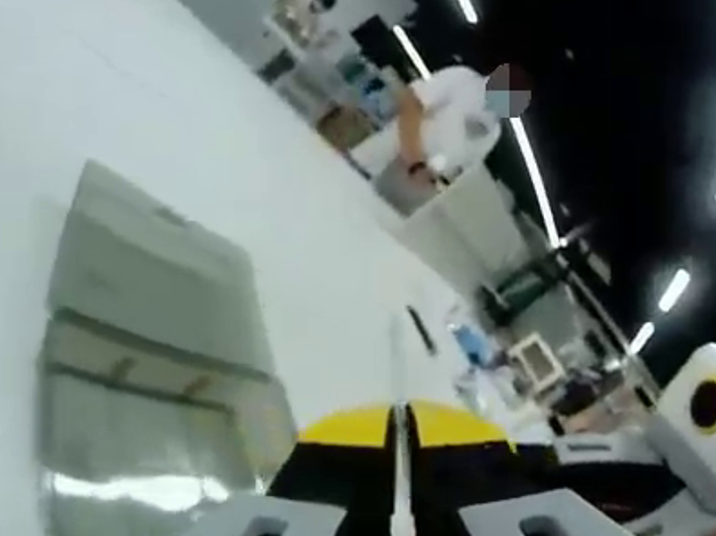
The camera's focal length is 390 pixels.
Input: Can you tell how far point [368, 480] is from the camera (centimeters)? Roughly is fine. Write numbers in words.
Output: seven centimetres
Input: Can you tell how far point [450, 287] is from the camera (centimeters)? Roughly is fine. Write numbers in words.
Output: one hundred fifty-nine centimetres
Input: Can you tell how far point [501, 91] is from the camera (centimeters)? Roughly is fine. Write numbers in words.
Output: one hundred forty-six centimetres
